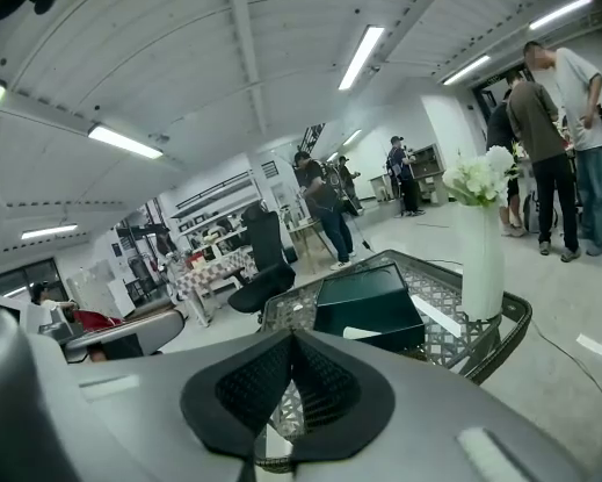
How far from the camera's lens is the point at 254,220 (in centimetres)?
157.5

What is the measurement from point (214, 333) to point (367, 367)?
7.914 feet

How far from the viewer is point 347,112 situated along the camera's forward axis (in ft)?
11.00

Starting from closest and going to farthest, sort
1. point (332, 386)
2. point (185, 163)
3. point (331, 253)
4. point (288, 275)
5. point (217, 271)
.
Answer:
point (332, 386)
point (288, 275)
point (217, 271)
point (331, 253)
point (185, 163)

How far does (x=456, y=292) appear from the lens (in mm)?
365

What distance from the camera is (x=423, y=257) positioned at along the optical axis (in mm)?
1771

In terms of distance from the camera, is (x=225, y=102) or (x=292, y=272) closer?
(x=292, y=272)

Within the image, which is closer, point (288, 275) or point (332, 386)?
point (332, 386)

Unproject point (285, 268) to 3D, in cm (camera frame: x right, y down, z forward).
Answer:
(-12.6, 23.2, 144.5)

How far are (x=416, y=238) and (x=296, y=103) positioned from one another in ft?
10.39

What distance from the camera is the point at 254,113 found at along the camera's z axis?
2.71 m

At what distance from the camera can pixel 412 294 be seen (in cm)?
44.9

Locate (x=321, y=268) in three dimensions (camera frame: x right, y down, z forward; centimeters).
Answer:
(31.7, 42.0, 261.9)

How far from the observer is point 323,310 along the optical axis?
0.45m

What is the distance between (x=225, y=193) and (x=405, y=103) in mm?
4411

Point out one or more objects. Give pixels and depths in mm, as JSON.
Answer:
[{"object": "box", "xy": [372, 301], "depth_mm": 408}]

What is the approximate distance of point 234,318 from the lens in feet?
6.92

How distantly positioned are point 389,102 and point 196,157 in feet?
15.32
